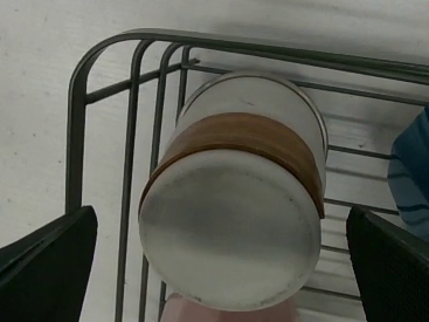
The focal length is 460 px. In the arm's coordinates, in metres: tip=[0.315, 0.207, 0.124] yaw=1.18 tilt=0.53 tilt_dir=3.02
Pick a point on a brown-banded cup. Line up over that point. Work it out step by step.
Brown-banded cup: at (235, 202)
Where the gripper would land: (217, 205)
Error right in the image ≈ 0.006 m
Error up in the image ≈ 0.001 m
Image right, in the arm's axes = (cos(yaw), sin(yaw)) = (cos(1.18), sin(1.18)) = (0.381, 0.925)
Image up, in the arm's axes = (-sin(yaw), cos(yaw)) = (-0.925, 0.381)
Move = error right × image right + error up × image up = 0.006 × (0.381, 0.925) + 0.001 × (-0.925, 0.381) = (0.001, 0.006) m
Goal = tip + move = (0.315, 0.207) + (0.001, 0.006) = (0.316, 0.213) m
Distance to move = √(0.001² + 0.006²) = 0.006 m
Lined up before the move (within 0.02 m)? 0.006 < 0.02, so yes
